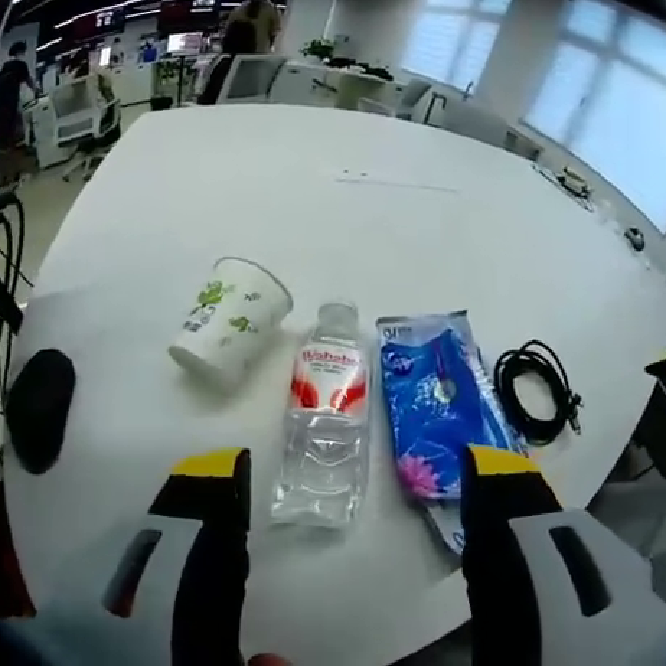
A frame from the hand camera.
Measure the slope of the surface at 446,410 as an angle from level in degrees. approximately 23°
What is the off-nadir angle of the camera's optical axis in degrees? approximately 38°
